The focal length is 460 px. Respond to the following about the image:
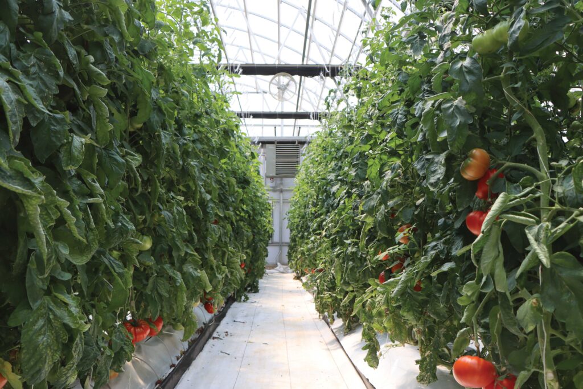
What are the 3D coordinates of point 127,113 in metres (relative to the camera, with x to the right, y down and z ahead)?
(-0.44, -0.22, 1.22)

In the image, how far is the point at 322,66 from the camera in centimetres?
671

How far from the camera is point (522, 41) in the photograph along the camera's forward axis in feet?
3.18

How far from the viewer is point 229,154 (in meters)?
3.14

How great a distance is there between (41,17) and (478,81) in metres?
0.88

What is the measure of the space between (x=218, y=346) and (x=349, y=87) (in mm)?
2241

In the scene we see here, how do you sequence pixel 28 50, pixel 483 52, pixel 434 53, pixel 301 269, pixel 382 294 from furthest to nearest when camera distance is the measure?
pixel 301 269
pixel 382 294
pixel 434 53
pixel 483 52
pixel 28 50

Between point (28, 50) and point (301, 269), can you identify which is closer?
point (28, 50)

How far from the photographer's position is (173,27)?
186 centimetres

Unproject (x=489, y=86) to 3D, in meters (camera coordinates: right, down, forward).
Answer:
(0.49, -0.27, 1.14)

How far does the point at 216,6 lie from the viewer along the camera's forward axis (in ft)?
21.6

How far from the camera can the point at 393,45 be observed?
1.57 m

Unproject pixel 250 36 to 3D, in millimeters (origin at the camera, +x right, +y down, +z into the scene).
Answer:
(-697, -2673, 7723)

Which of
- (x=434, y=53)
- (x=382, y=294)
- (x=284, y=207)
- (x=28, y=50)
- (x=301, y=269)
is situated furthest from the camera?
(x=284, y=207)

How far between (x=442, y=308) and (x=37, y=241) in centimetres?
114

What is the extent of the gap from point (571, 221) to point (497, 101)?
37 cm

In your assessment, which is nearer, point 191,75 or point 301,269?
point 191,75

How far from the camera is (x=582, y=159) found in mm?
820

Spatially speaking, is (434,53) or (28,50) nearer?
(28,50)

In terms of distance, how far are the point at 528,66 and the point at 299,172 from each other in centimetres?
633

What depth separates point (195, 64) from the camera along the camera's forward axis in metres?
2.31

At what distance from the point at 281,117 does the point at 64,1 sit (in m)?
9.41

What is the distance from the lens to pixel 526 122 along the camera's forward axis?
3.67 ft
